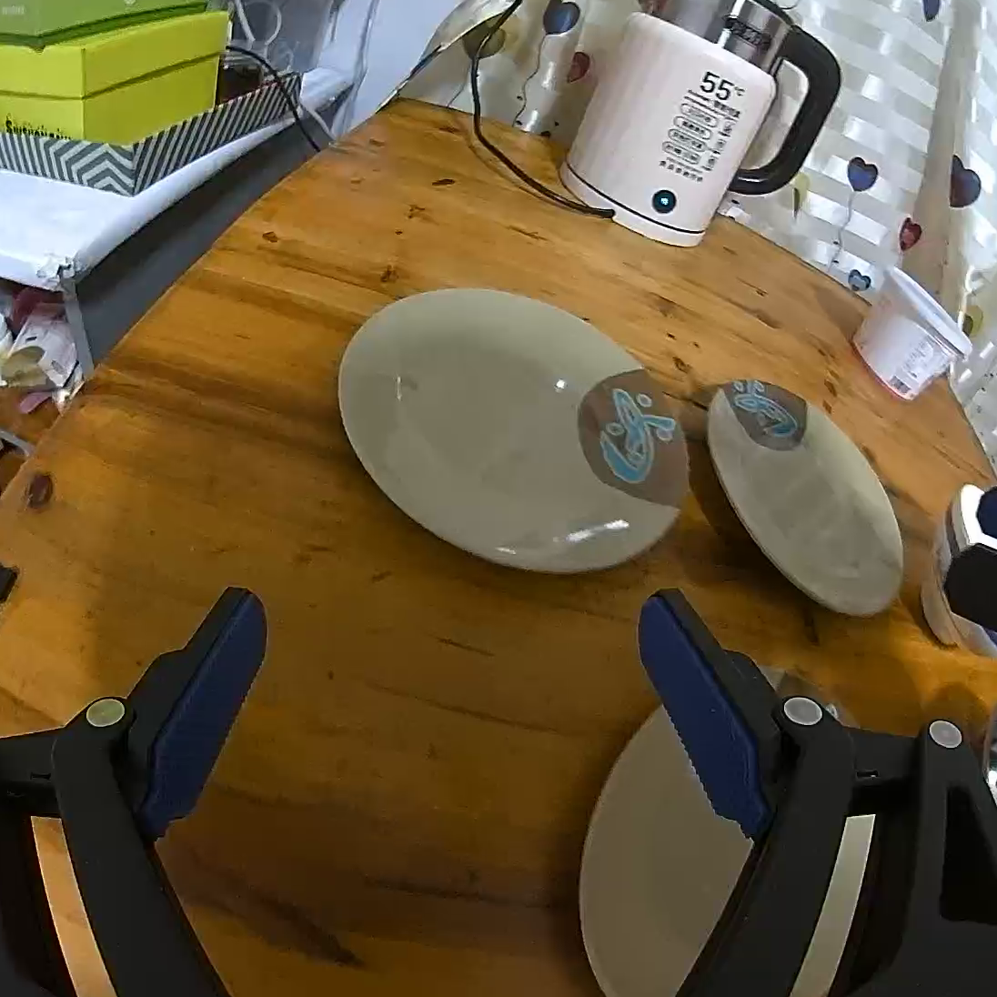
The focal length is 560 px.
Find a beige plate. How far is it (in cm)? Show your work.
Location: (514, 430)
Edge pixels: (347, 347), (678, 512)
Size in the image = √((678 - 347)² + (512 - 347)²) = 370 px
Real size ≈ 14.9 cm
Distance from the camera = focal length · real size / size in the image = 560 · 14.9 / 370 = 22.6 cm
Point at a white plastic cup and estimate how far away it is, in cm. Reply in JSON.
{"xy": [908, 339], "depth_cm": 36.9}
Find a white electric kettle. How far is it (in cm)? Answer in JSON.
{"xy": [686, 94], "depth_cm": 33.4}
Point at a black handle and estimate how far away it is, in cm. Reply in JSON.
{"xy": [802, 48], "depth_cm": 31.8}
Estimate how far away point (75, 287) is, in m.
0.287
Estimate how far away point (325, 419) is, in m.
0.221
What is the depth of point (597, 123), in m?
0.401
